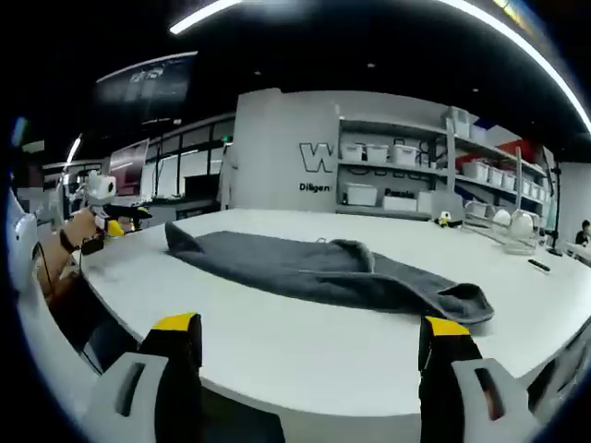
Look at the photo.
1. Judging by depth only, is the spot at pixel <320, 187> nearer to the viewer than the spot at pixel <171, 314>?
No
2. Identify the one closer to the camera: the spot at pixel <371, 199> or the spot at pixel <334, 182>. Tell me briefly.
Pretty sure it's the spot at pixel <371, 199>.
3. Give me the difference in range between the spot at pixel <399, 176> and the spot at pixel <351, 379>, the first being farther. Tell me briefly.
247 cm.
4. So how far away from us is the spot at pixel <313, 206> in this picture? Tell me briefly.
I'd estimate 295 cm.
5. Estimate, in the real 3D scene, the distance from the spot at pixel <399, 176> to the spot at pixel <320, 187>. Tell me briefly.
About 121 cm, straight-line.
6. So how far is the spot at pixel <351, 379> from the spot at pixel <171, 314>? Tell me briefly.
They're about 23 cm apart.
